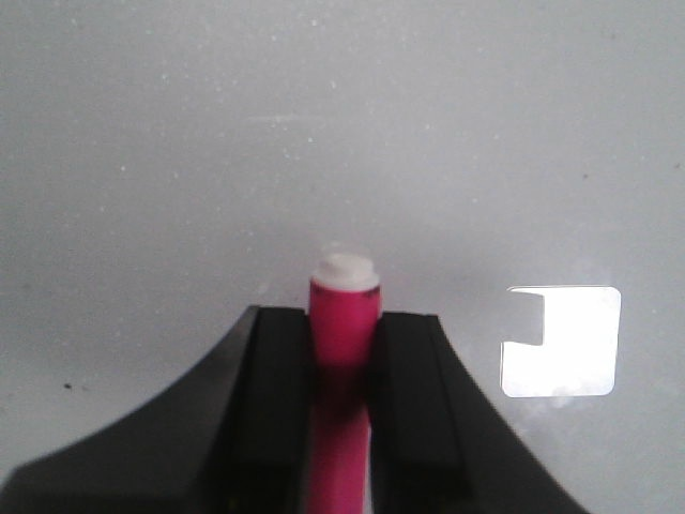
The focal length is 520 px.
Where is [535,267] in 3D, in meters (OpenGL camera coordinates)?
(0.044, -0.008, -0.122)

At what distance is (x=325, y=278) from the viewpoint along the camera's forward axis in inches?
4.15

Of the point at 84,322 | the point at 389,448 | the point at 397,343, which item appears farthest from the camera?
the point at 84,322

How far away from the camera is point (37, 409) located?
124 millimetres

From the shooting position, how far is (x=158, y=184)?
0.12 meters

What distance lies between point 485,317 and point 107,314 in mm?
87

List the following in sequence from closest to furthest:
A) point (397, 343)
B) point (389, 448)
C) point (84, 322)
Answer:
1. point (389, 448)
2. point (397, 343)
3. point (84, 322)

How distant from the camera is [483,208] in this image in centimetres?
11.9

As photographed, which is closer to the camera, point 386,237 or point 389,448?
point 389,448

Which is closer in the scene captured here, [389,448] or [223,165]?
[389,448]

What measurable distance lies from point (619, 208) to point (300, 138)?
0.242 ft

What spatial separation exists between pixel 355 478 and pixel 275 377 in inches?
1.63

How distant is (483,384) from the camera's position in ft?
0.41

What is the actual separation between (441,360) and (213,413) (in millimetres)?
43

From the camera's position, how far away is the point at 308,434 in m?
0.10

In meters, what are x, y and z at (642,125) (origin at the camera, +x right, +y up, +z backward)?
(0.066, 0.024, -0.117)

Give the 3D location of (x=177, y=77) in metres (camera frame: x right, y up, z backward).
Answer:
(-0.036, 0.033, -0.113)

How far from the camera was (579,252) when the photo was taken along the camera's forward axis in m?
0.12

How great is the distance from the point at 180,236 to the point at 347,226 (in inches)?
1.48

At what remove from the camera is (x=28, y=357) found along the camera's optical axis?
0.401 ft

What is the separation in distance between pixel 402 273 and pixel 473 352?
1.02 inches

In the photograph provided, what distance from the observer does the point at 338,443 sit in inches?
4.39

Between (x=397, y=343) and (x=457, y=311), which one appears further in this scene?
(x=457, y=311)
